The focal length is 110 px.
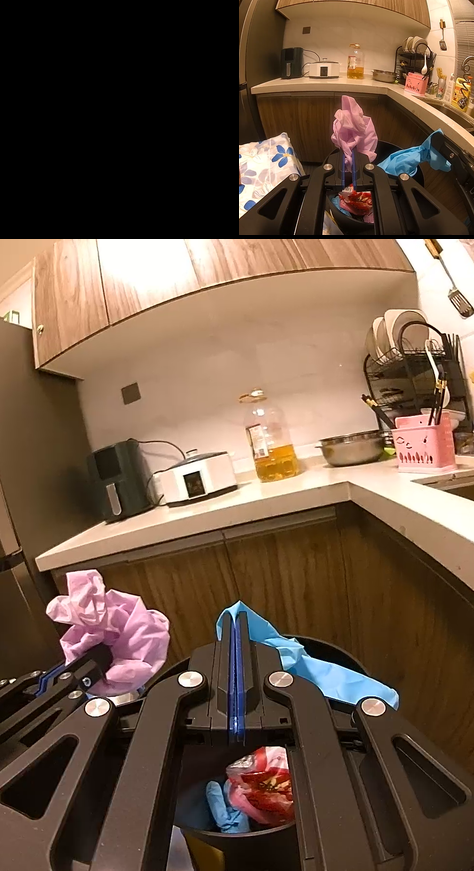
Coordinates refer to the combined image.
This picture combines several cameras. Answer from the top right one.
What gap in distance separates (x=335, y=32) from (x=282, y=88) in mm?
835

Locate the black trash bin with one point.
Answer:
[419,181]

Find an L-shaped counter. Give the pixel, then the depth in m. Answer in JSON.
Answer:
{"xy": [320, 85], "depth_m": 0.625}

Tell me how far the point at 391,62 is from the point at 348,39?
55.7 cm

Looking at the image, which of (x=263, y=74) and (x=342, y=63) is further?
(x=342, y=63)

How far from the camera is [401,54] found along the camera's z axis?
108.3 cm

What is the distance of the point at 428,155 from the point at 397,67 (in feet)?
4.300

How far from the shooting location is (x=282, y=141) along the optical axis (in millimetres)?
349

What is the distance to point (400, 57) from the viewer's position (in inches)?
44.19

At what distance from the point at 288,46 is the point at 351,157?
1354mm

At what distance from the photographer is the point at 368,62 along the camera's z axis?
3.708ft

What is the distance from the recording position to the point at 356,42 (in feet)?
3.324

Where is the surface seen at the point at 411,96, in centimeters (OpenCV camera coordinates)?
(29.4, -10.9, 53.7)

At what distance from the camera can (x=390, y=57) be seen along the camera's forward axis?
1137mm

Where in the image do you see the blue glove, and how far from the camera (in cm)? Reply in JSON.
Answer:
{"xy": [405, 161], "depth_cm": 12.6}

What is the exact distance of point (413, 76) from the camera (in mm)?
671

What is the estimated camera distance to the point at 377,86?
0.686 meters

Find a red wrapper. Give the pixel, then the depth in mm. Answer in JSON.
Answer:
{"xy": [356, 201], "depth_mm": 295}

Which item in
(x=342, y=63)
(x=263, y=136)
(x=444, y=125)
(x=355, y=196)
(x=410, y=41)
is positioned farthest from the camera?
(x=342, y=63)

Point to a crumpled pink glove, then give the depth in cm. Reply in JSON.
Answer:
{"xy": [353, 132], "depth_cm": 10.9}

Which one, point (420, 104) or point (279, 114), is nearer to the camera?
point (420, 104)

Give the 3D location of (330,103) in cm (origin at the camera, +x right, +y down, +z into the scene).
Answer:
(-16.9, -9.2, 69.8)
